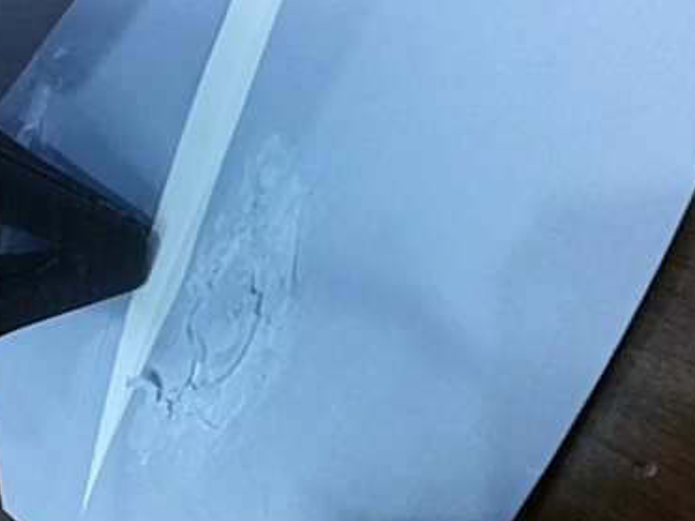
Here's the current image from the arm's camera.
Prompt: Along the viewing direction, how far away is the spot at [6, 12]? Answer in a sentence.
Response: It's roughly 22.8 centimeters from the lens.

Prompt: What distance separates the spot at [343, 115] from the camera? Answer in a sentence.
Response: That's 11.3 centimeters.

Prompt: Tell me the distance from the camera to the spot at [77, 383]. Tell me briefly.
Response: 15.4 centimeters from the camera.

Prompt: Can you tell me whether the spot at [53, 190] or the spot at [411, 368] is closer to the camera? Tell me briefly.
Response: the spot at [411, 368]

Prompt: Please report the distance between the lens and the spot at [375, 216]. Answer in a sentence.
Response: That's 10.7 centimeters.

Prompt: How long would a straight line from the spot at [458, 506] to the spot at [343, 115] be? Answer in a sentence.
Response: I'd say 7.0 centimeters.

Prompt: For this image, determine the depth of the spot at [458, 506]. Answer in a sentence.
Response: The spot at [458, 506] sits about 9.3 centimeters away.

